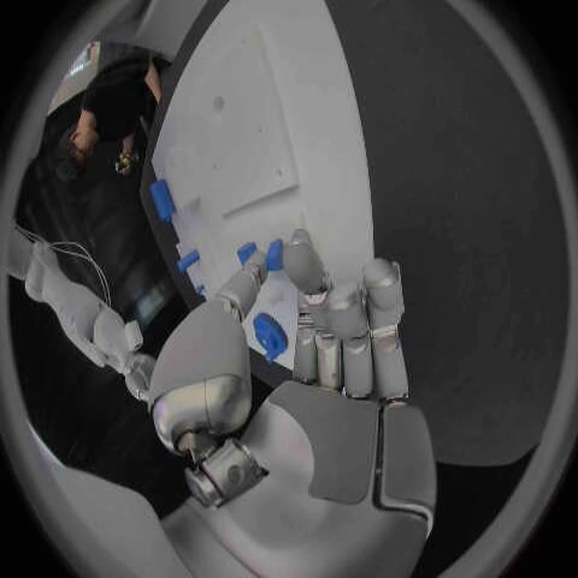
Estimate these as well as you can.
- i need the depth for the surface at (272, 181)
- 12.1 centimetres.
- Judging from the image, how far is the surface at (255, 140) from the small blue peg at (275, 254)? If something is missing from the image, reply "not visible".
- 7.8 centimetres.
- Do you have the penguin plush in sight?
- No.
